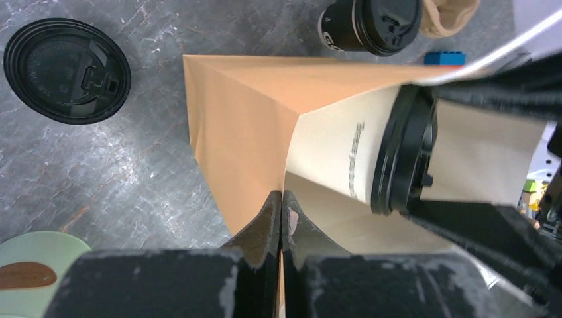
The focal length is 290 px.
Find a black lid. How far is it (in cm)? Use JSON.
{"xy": [67, 71], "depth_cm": 26.4}
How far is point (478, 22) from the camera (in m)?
0.535
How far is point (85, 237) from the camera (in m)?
0.347
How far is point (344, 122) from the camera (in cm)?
15.6
